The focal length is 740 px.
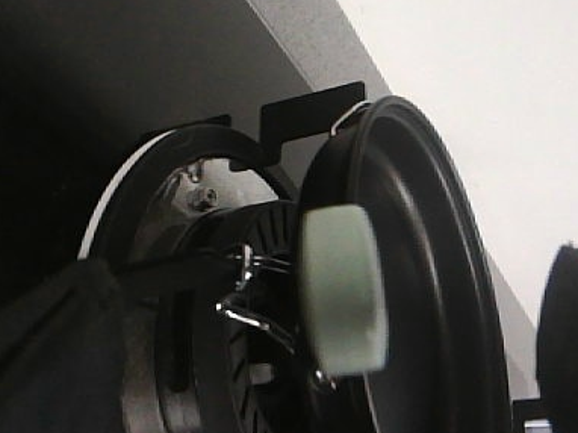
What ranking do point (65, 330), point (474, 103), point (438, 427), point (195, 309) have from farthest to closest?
point (474, 103), point (438, 427), point (195, 309), point (65, 330)

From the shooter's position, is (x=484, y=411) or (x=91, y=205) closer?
(x=91, y=205)

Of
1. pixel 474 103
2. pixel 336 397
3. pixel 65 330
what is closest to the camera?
pixel 65 330

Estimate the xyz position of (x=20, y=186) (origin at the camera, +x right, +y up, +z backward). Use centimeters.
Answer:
(-7.8, 0.9, -22.6)

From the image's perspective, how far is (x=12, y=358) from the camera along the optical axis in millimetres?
84

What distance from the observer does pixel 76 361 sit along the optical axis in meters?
0.095

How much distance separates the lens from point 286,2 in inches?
16.33

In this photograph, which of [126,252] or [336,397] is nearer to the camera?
[336,397]

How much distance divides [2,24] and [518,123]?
1.499 ft

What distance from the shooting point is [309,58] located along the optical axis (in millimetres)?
434

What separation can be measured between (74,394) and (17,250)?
13.6cm

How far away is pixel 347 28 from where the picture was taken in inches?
19.82

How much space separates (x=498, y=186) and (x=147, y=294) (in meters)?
0.544

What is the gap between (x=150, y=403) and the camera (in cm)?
24.2

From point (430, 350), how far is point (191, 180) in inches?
5.09

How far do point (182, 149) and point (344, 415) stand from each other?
0.122 meters

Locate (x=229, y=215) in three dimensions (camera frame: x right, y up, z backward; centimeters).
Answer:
(-2.2, 0.0, -28.1)

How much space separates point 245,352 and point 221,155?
0.295 ft

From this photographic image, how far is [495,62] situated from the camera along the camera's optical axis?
53.2 cm

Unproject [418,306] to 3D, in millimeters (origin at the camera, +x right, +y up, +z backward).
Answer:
(56, -39, -324)

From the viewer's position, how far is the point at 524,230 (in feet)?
2.457

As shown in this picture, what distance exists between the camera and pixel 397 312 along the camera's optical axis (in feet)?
1.016

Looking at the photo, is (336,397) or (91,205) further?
(91,205)
